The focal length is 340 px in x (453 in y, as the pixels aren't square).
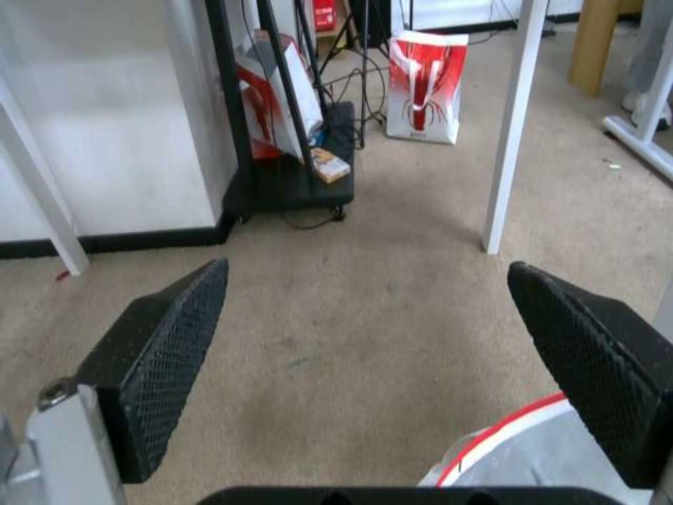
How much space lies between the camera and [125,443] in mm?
68

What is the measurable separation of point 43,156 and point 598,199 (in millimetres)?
1608

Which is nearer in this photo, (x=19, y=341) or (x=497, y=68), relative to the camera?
(x=19, y=341)

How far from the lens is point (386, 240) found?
0.982 m

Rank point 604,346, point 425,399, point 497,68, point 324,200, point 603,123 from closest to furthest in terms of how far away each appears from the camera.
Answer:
1. point 604,346
2. point 425,399
3. point 324,200
4. point 603,123
5. point 497,68

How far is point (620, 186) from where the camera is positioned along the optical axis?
1073mm

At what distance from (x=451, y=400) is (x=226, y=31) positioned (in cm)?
85.7

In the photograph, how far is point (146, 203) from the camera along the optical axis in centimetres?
97.6

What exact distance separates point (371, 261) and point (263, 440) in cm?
45.2

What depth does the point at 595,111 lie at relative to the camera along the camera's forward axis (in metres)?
1.460

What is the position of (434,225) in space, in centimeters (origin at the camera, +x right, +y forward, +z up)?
(28.4, 101.0, 6.8)

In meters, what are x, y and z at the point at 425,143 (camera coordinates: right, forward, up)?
(0.351, 1.368, 0.342)

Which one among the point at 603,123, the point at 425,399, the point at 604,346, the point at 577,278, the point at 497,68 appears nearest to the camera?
the point at 604,346

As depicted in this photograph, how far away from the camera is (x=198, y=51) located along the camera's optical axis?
0.918 m

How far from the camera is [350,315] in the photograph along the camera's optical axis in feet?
2.648

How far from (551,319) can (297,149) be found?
106.6cm

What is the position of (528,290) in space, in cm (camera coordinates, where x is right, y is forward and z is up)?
(6.1, 10.9, -0.8)

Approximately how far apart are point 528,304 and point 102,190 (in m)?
1.133

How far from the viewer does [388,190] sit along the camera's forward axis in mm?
1158

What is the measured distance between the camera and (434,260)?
91.1cm

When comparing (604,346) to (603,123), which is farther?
(603,123)

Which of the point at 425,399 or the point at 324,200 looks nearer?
the point at 425,399

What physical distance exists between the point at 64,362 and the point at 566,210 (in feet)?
4.501
